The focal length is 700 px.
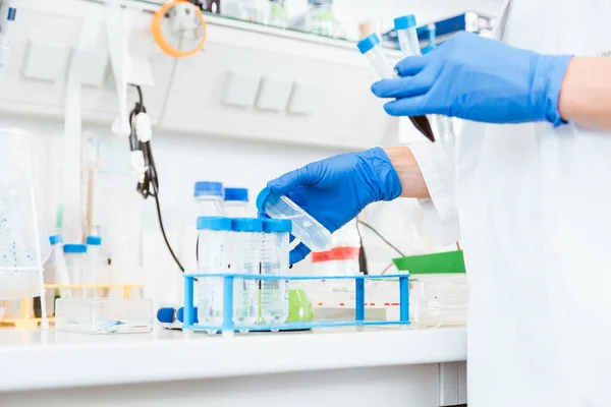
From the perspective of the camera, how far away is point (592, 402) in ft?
2.90

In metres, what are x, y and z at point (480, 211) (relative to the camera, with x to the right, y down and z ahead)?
(0.27, 0.01, 1.08)

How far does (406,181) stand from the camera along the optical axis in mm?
1325

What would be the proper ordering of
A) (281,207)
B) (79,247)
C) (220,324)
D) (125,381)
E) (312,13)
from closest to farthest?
(125,381) → (220,324) → (281,207) → (79,247) → (312,13)

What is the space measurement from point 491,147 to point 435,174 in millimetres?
221

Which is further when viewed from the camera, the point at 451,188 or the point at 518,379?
the point at 451,188

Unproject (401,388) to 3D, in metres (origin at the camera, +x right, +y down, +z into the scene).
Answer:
(0.13, 0.26, 0.98)

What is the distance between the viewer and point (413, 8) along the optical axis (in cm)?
224

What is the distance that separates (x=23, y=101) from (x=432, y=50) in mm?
1007

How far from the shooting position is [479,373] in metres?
0.99

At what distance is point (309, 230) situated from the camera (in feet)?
4.01

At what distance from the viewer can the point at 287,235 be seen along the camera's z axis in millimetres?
1060

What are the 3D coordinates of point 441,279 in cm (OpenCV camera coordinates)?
(24, 14, 126)

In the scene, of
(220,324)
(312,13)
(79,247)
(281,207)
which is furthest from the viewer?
(312,13)

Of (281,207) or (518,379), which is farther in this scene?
(281,207)

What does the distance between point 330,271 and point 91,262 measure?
1.71ft

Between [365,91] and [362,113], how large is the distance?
2.7 inches

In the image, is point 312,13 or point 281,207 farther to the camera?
point 312,13

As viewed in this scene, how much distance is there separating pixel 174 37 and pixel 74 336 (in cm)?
88

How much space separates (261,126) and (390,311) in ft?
2.72

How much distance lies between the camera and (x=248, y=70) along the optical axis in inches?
71.2

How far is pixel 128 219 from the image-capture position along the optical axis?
1.72 m

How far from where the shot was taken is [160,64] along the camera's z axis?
5.64ft
